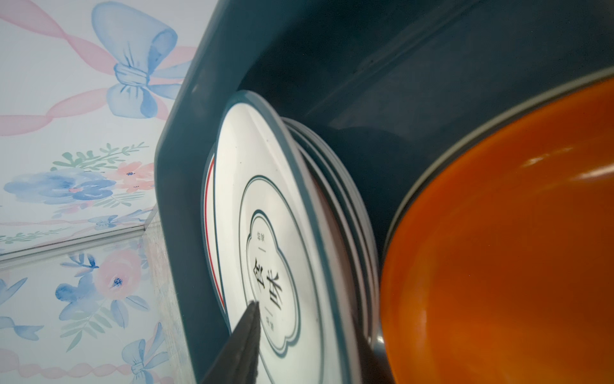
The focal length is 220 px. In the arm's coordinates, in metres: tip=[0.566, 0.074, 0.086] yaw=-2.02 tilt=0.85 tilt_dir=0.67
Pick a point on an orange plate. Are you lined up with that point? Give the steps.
Orange plate: pixel (497, 279)
Going straight down, the gripper lands at: (309, 304)
Gap right in the picture ≈ 0.061 m
Gap up in the picture ≈ 0.025 m
Picture right, in the arm's axes = (cos(yaw), sin(yaw)) = (cos(-2.02), sin(-2.02)) = (-0.434, -0.901)
Picture up, in the arm's axes = (-sin(yaw), cos(yaw)) = (0.901, -0.434)
Move = gap right × picture right + gap up × picture up = 0.061 × (-0.434, -0.901) + 0.025 × (0.901, -0.434) = (-0.004, -0.066) m
Goal = tip + move = (0.566, 0.074) + (-0.004, -0.066) = (0.562, 0.008) m
Length of the move = √((-0.004)² + (-0.066)²) = 0.066 m
Lined up (within 0.02 m)? 0.066 ≥ 0.02, so no
